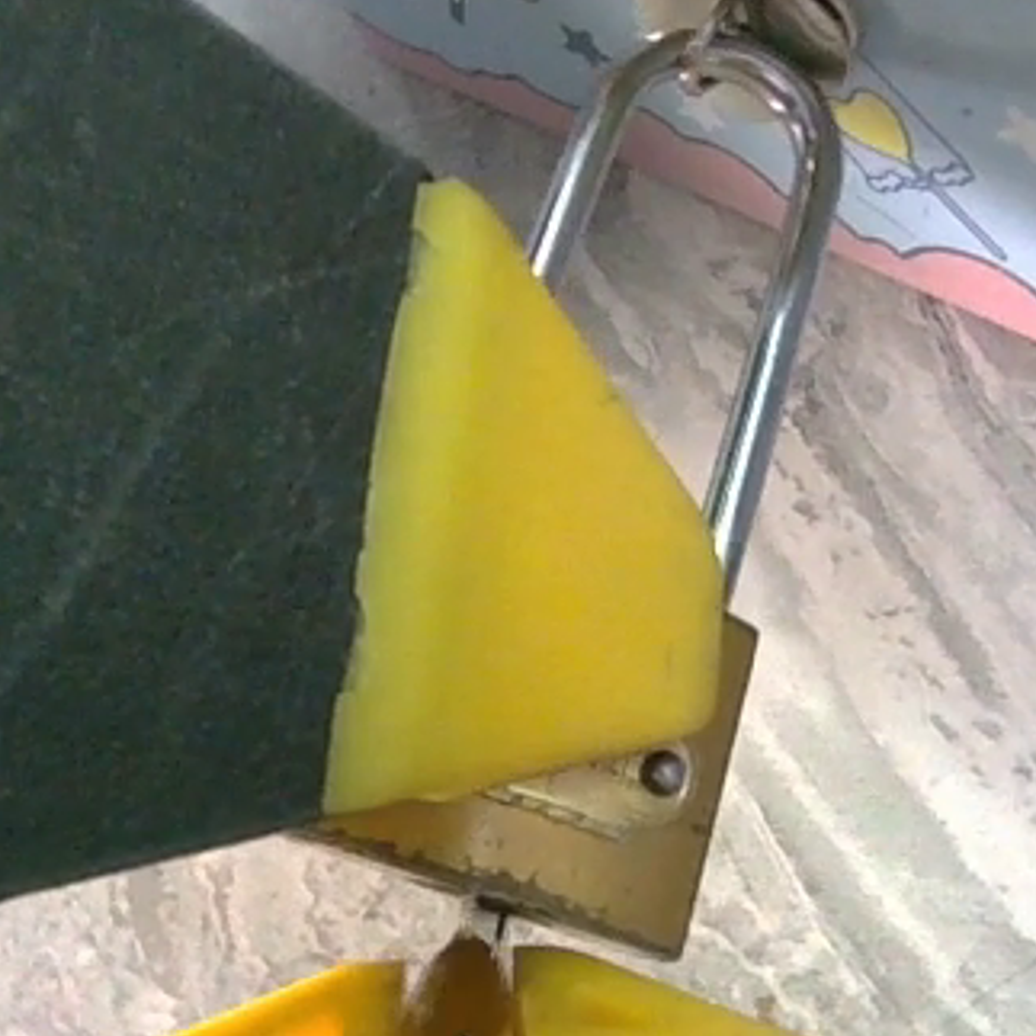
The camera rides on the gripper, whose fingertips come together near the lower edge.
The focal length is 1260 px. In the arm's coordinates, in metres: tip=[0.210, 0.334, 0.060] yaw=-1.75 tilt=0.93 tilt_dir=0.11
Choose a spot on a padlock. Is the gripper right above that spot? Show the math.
Padlock: at (591, 848)
Going straight down, the gripper lands at: (465, 1016)
Error right in the image ≈ 0.012 m
Error up in the image ≈ 0.010 m
Image right, in the arm's axes = (cos(yaw), sin(yaw)) = (cos(-1.75), sin(-1.75)) = (-0.178, -0.984)
Image up, in the arm's axes = (-sin(yaw), cos(yaw)) = (0.984, -0.178)
Move = error right × image right + error up × image up = 0.012 × (-0.178, -0.984) + 0.010 × (0.984, -0.178) = (0.008, -0.014) m
New position = tip + move = (0.210, 0.334) + (0.008, -0.014) = (0.218, 0.320) m
Distance to move = √(0.008² + (-0.014)²) = 0.016 m
Lined up (within 0.02 m)? 0.016 < 0.02, so yes
